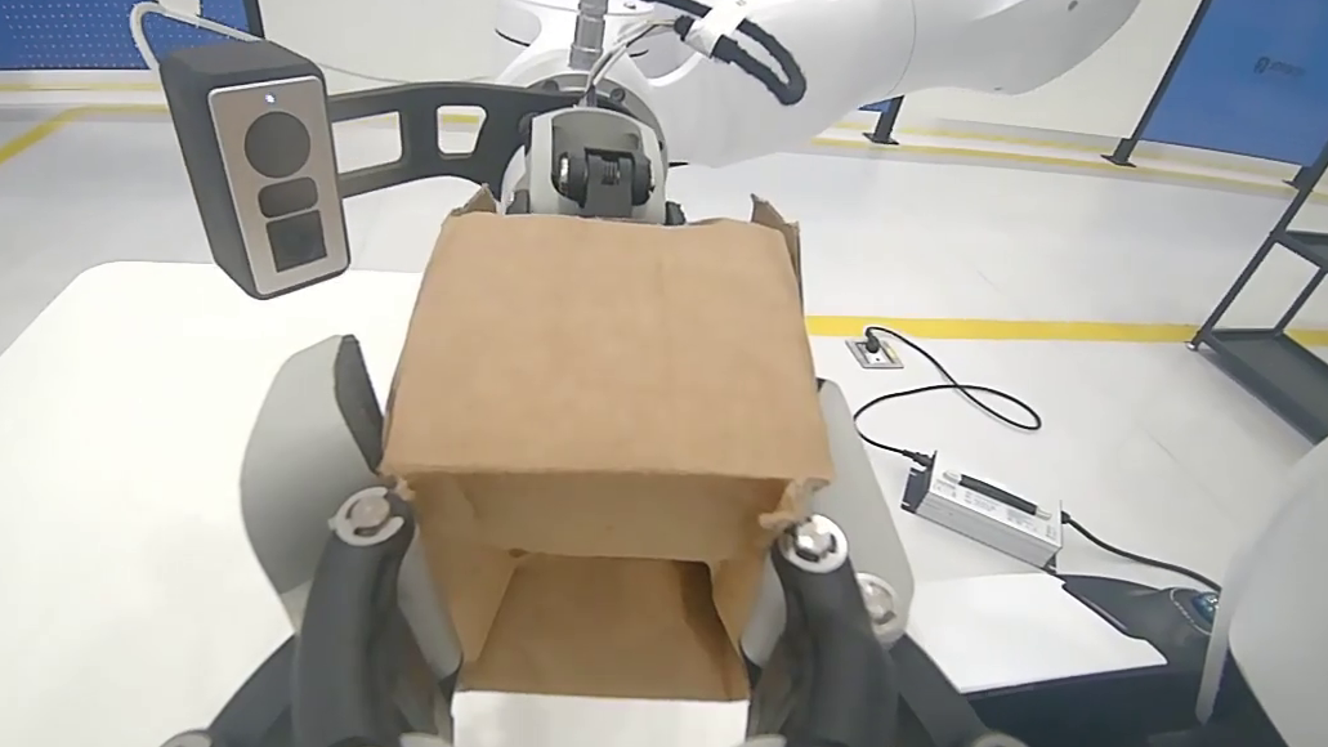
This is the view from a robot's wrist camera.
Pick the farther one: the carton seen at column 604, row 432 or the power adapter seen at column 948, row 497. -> The power adapter.
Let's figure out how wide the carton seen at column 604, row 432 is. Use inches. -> 2.7 in.
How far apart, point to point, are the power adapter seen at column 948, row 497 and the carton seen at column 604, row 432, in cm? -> 128.3 cm.
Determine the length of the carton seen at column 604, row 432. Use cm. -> 9.7 cm.
